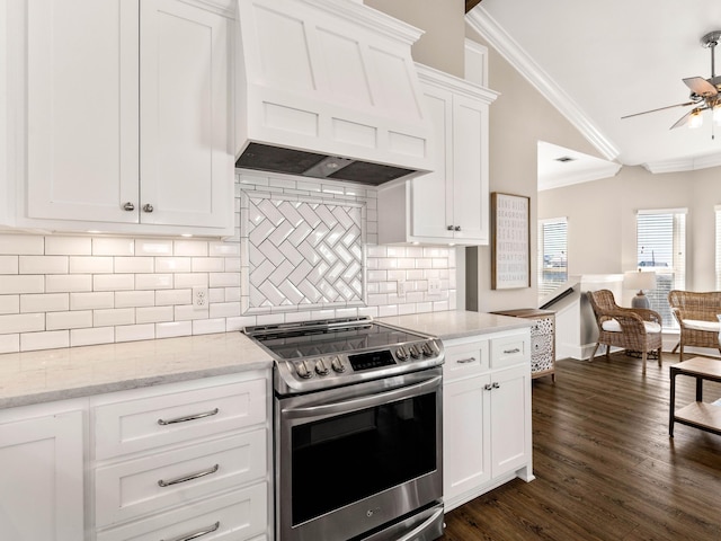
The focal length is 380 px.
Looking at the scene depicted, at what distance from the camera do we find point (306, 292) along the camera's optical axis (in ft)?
7.42

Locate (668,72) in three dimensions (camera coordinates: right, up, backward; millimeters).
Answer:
(3122, 2003, -3857)

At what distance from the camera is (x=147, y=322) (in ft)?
6.07

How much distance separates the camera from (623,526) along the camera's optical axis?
1.96 m

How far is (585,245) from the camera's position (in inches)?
245

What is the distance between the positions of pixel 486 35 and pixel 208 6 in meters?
3.10

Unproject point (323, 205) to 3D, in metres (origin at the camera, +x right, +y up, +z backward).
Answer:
(-0.22, 0.40, -2.33)

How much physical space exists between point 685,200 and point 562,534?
594 cm

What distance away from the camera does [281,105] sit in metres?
1.58

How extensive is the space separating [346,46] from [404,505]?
2236 millimetres

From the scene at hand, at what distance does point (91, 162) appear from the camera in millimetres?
1461

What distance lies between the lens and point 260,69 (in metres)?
1.59

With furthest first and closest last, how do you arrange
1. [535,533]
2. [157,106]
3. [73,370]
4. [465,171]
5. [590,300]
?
[590,300] > [465,171] > [535,533] > [157,106] > [73,370]

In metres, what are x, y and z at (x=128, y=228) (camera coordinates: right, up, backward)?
(-0.93, 0.17, -1.54)

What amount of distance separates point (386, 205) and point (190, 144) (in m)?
1.22

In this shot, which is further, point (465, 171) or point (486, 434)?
point (465, 171)

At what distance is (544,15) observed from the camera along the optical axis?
3.49 m

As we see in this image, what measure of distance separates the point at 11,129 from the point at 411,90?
172 cm

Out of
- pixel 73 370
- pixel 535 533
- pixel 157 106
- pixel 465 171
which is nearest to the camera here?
pixel 73 370

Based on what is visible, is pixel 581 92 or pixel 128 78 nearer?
pixel 128 78

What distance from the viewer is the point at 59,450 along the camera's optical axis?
116cm

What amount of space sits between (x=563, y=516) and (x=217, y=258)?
7.56 feet

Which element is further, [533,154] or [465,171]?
[533,154]
